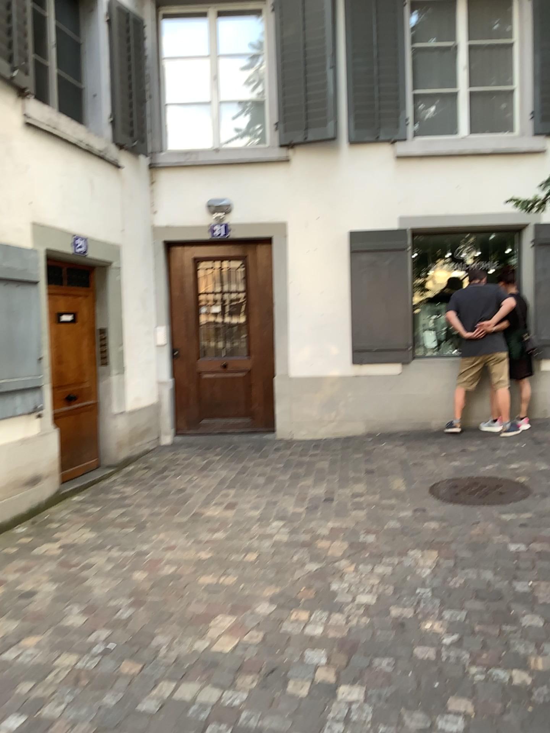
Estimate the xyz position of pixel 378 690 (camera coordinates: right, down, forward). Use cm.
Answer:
(39, 124, 232)

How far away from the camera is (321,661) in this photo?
252 centimetres

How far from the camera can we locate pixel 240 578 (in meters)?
3.30

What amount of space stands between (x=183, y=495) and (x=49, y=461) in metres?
1.10

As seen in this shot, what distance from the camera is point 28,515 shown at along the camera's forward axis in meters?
4.57

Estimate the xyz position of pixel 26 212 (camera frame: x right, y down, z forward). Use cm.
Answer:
(-185, -113, 453)

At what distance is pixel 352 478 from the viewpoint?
496cm

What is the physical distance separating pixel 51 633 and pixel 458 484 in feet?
9.80

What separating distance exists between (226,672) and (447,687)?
86 cm

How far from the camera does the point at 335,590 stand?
122 inches

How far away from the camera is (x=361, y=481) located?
4867mm

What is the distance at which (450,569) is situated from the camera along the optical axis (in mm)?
3244

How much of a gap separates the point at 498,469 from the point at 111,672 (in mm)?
3373

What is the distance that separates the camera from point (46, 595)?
3.21m

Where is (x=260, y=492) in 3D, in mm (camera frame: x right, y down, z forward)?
(-120, 996, 4754)

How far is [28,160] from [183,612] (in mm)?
3518

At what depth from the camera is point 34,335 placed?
4.42m

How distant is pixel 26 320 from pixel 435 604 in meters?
3.29
